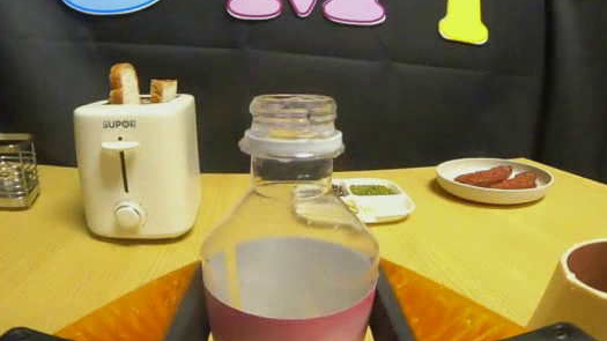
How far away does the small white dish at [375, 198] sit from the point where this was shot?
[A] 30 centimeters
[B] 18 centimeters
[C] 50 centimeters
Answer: [C] 50 centimeters
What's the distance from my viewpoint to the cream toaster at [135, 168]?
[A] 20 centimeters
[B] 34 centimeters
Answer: [B] 34 centimeters
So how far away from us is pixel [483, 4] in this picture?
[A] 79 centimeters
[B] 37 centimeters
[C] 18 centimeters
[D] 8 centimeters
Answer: [A] 79 centimeters
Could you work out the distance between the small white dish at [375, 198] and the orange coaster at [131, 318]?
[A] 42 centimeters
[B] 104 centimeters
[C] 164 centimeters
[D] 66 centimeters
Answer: [A] 42 centimeters
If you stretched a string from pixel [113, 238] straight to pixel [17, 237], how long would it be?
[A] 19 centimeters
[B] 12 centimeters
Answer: [B] 12 centimeters
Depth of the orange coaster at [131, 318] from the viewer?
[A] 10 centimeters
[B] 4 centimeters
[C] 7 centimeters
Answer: [A] 10 centimeters
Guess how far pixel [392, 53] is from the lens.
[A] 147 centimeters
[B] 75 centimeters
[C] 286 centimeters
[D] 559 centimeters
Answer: [B] 75 centimeters
